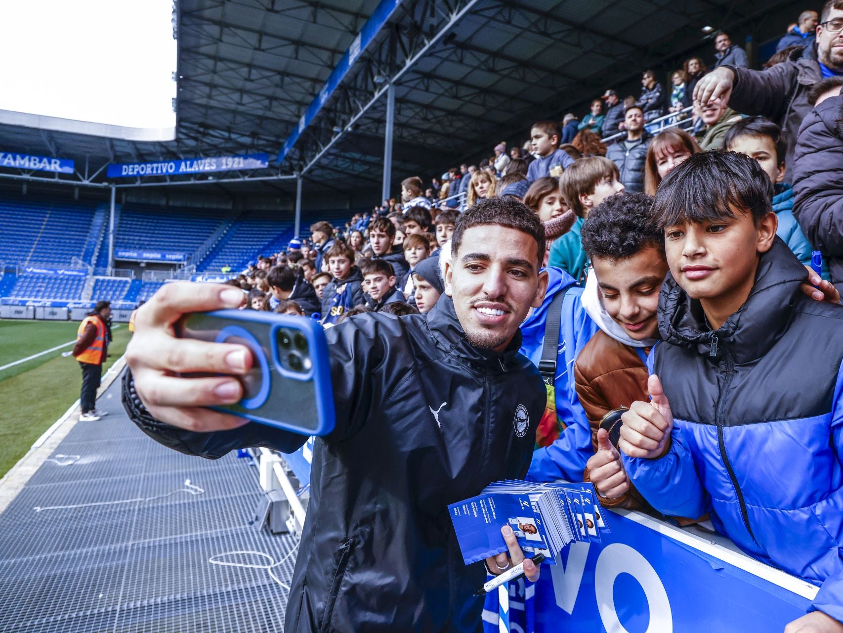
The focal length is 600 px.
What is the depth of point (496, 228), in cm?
94.7
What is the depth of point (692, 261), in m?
0.866
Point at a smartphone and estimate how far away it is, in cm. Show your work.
Position in the image: (275, 366)
Opposite edges: (189, 313), (334, 422)
Apparent span = √((334 - 189)² + (422 - 313)²) = 181 px
True span ≈ 16.0 cm
Distance from the camera = focal length · true span / apparent span = 600 · 16.0 / 181 = 53.0 cm
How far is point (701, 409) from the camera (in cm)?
84.8
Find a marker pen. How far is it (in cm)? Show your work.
Position in the image: (507, 576)
Opposite edges: (474, 594), (543, 555)
Apparent span = √((543 - 474)² + (594 - 555)²) = 79 px
True span ≈ 10.7 cm
Distance from the camera = focal length · true span / apparent span = 600 · 10.7 / 79 = 81.3 cm
